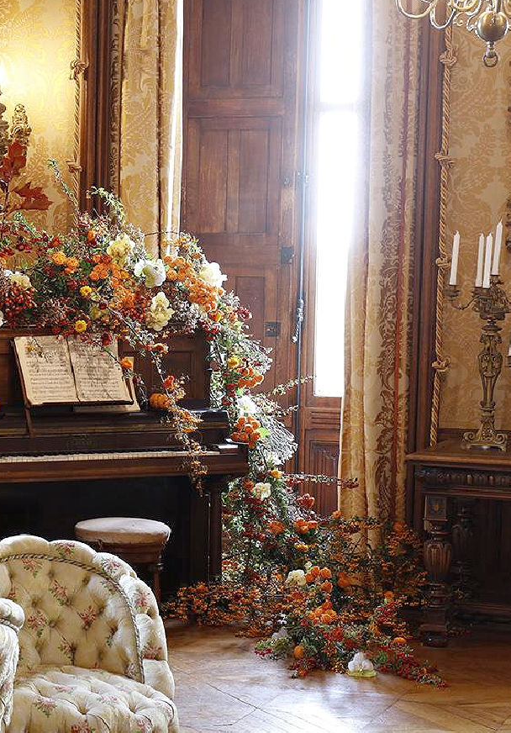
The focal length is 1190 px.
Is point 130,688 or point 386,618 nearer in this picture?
point 130,688

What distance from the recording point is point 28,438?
475cm

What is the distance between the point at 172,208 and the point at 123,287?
126 cm

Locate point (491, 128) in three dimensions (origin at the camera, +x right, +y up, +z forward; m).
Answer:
(1.06, 1.07, 5.36)

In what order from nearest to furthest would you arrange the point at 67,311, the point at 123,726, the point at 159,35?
the point at 123,726
the point at 67,311
the point at 159,35

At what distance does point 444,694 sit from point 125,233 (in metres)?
2.55

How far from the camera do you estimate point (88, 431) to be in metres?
4.87

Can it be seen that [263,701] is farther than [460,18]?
No

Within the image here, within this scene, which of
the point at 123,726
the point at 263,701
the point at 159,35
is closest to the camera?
the point at 123,726

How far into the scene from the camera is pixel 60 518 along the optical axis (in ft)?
16.9

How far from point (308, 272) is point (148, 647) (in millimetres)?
4040

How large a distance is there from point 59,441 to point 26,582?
1769 mm

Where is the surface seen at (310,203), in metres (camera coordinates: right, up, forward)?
(0.32, 0.94, 6.83)

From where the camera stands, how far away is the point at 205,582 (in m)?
5.43

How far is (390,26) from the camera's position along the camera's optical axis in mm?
5472

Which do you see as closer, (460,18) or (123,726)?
(123,726)

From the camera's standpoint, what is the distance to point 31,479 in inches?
184

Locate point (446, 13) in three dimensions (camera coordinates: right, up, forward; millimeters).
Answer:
(870, 1608, 5429)

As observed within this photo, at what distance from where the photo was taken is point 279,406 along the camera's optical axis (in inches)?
269

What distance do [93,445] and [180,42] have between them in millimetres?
2440

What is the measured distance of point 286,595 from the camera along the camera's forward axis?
5141 mm

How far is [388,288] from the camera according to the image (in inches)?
219

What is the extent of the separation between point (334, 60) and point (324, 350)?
5.46ft
